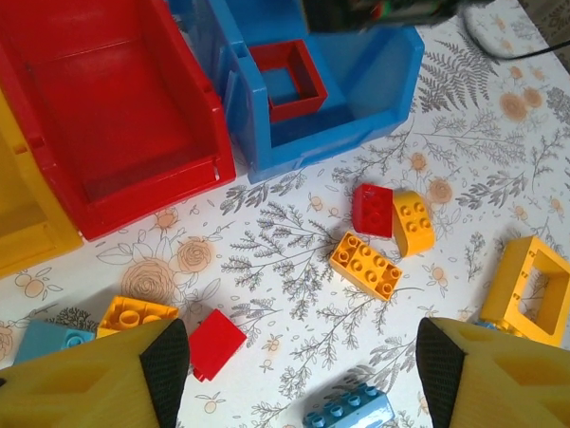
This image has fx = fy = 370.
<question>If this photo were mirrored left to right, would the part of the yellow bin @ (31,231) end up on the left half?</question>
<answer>no</answer>
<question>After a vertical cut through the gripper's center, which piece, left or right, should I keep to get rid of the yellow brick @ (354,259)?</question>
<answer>left</answer>
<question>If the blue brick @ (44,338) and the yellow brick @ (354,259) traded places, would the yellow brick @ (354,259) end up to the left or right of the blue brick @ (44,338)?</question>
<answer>left</answer>
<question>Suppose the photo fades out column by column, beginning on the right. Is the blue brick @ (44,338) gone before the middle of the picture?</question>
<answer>no</answer>
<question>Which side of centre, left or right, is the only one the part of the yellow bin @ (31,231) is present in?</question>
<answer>left</answer>
